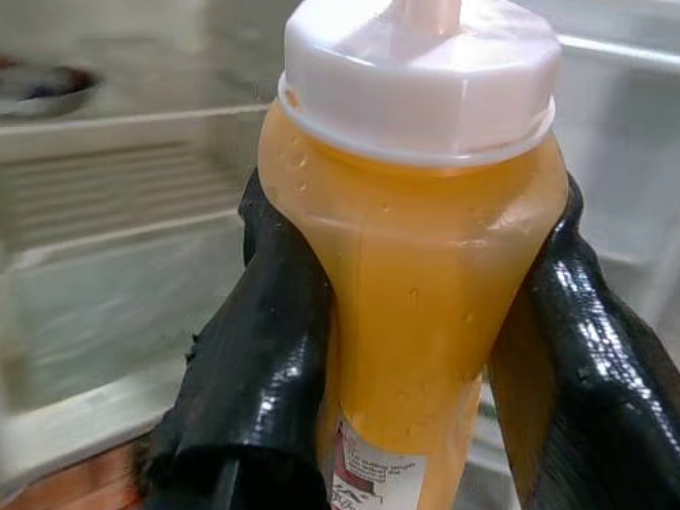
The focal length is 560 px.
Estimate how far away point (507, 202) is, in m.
0.064
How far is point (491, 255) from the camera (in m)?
0.064
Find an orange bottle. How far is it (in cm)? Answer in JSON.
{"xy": [412, 160], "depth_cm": 6.0}
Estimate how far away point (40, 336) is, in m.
0.696
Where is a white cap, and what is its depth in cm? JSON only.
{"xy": [417, 71], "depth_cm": 5.6}
